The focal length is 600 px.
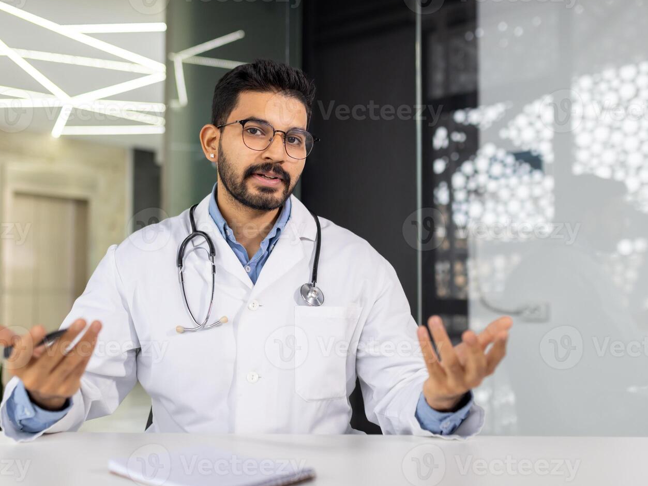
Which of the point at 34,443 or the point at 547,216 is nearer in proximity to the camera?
the point at 34,443

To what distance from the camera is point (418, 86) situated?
2.80 metres

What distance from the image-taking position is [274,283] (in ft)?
5.20

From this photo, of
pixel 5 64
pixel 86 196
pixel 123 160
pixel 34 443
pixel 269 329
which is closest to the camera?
pixel 34 443

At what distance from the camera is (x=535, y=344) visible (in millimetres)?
2564

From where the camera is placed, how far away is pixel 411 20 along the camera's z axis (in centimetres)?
284

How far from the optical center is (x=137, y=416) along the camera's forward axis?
2.56m

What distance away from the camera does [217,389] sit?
149cm

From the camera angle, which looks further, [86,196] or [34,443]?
[86,196]

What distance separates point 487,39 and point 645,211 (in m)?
1.02

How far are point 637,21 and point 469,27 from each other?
2.26 ft

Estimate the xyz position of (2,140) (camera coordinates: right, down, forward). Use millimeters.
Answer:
(-1543, -490, 2874)

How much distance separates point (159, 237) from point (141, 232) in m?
0.06

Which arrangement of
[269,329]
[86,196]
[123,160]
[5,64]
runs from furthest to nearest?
[86,196] → [123,160] → [5,64] → [269,329]

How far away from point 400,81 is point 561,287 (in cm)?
119

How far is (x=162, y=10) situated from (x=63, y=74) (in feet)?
1.81

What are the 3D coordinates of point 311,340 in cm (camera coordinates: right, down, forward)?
(-3, 25, 153)

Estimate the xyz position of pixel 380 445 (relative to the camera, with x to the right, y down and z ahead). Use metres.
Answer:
(0.11, 0.40, 1.17)

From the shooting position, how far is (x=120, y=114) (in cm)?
272

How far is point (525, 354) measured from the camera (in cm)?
258

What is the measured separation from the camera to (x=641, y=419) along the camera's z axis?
7.77ft

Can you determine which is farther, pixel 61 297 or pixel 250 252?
pixel 61 297

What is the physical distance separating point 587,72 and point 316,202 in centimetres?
135
